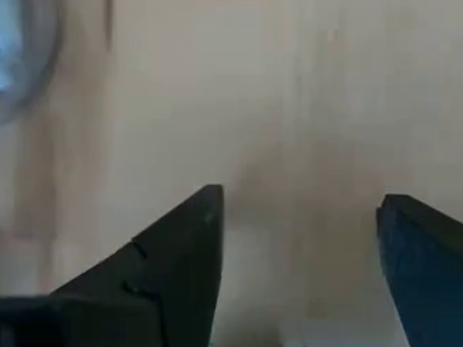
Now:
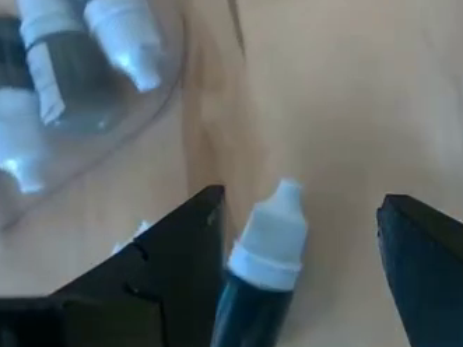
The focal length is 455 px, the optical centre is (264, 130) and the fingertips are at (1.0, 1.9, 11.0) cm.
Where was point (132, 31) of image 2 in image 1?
out of view
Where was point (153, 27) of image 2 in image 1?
[16, 23]
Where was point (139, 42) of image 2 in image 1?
out of view
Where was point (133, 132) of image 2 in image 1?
out of view
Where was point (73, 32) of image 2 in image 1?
out of view
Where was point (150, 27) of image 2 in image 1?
[12, 23]
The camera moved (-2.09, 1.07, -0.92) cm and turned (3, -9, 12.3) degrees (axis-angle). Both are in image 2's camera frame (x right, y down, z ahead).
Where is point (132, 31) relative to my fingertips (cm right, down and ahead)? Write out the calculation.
Same point in image 1: out of view, so can't triangulate
Estimated depth ≈ 12.7 cm
Right of the camera = (x - centre x) · depth / focal length = (132 - 264) · 12.7 / 455 = -3.7 cm
Down from the camera = (y - centre y) · depth / focal length = (31 - 130) · 12.7 / 455 = -2.8 cm
Offset = (right, down, depth) - fingertips = (-3.7, -2.8, 12.7) - (1.0, 1.9, 11.0) = (-4.7, -4.7, 1.7) cm
Between the fingers? no
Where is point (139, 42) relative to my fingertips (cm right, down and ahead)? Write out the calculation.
Same point in image 1: out of view, so can't triangulate
Estimated depth ≈ 12.7 cm
Right of the camera = (x - centre x) · depth / focal length = (139 - 264) · 12.7 / 455 = -3.5 cm
Down from the camera = (y - centre y) · depth / focal length = (42 - 130) · 12.7 / 455 = -2.5 cm
Offset = (right, down, depth) - fingertips = (-3.5, -2.5, 12.7) - (1.0, 1.9, 11.0) = (-4.5, -4.4, 1.7) cm
Between the fingers? no
